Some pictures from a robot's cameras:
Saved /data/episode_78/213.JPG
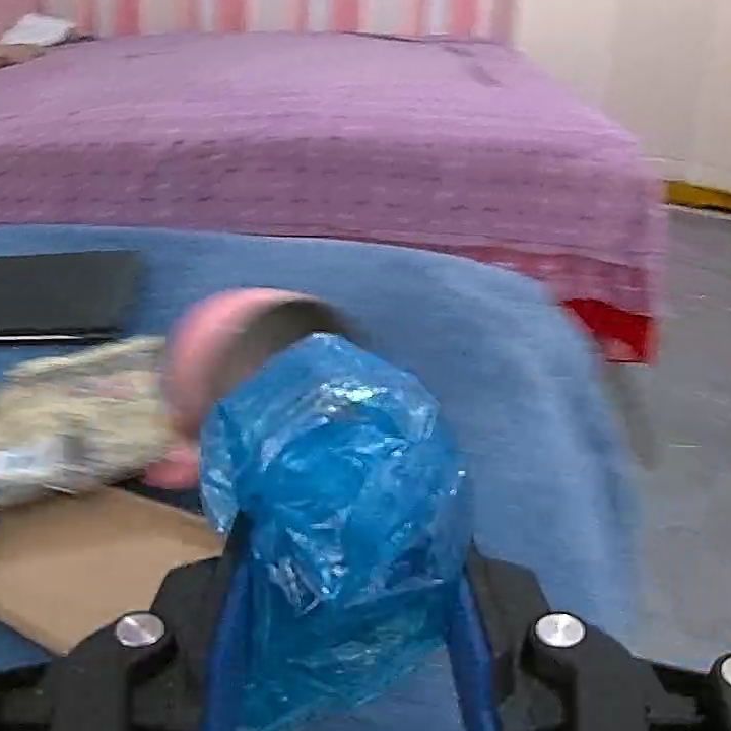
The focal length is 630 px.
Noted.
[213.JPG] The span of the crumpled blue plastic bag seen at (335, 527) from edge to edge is 3.8 cm.
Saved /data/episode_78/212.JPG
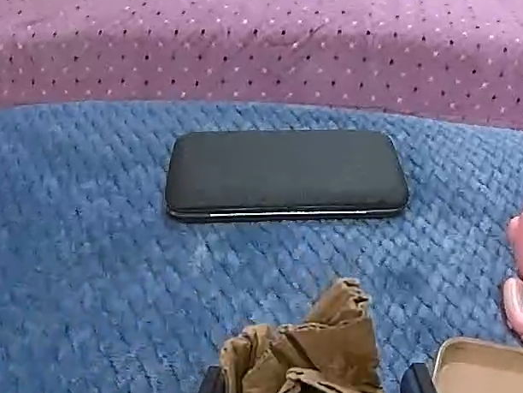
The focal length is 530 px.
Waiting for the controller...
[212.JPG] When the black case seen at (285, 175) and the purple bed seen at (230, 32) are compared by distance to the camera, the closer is the black case.
